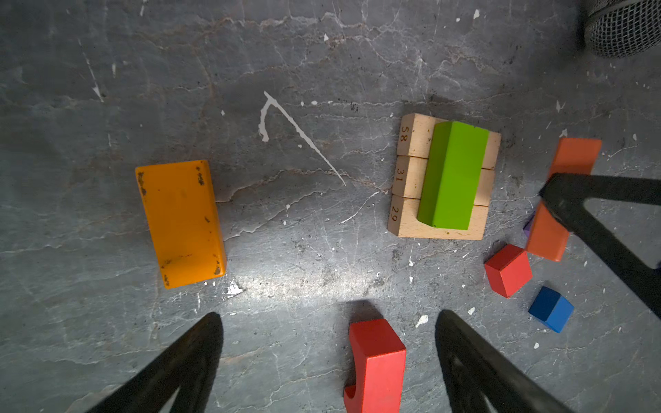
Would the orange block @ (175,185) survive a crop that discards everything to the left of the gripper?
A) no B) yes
A) no
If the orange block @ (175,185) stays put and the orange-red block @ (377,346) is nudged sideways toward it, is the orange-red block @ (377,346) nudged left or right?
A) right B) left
B) left
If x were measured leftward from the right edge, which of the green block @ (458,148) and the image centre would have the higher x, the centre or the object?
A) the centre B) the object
A) the centre
